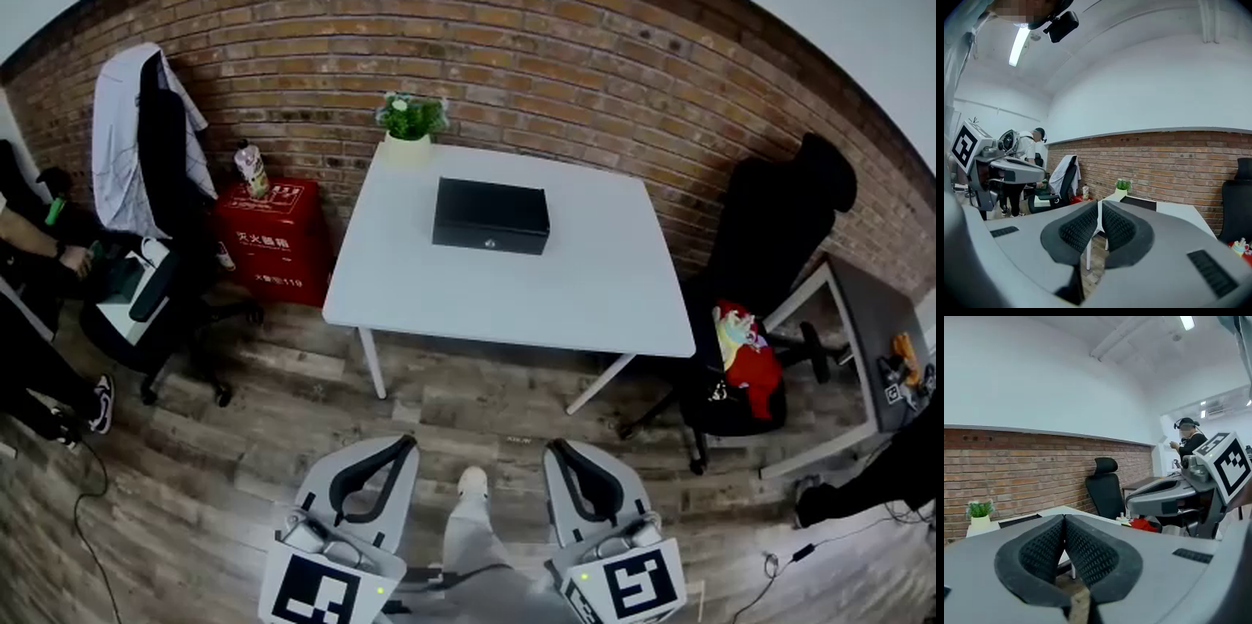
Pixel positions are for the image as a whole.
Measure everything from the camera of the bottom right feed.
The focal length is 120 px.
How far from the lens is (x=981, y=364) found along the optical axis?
1.493ft

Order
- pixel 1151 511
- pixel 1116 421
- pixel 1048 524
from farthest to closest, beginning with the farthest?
pixel 1116 421
pixel 1151 511
pixel 1048 524

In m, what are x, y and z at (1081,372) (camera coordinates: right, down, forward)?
(-0.148, -1.245, 1.274)

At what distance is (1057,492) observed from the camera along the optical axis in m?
1.118

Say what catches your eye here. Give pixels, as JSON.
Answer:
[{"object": "box", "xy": [1017, 522]}]

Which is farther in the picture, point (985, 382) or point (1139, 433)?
point (1139, 433)

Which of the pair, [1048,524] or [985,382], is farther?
[985,382]

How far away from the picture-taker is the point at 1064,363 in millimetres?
1083

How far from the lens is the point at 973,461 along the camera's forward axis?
0.585 meters

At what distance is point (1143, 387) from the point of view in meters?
2.905

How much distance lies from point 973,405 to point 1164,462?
364.8 cm

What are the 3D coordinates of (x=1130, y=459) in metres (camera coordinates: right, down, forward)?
(0.589, -0.179, 2.212)

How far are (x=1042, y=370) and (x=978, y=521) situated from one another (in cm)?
141.0

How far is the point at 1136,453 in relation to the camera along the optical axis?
2405 mm

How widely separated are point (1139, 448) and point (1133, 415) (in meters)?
0.661

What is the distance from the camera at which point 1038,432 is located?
3.005 ft

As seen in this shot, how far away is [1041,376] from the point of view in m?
0.872

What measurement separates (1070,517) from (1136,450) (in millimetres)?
2438
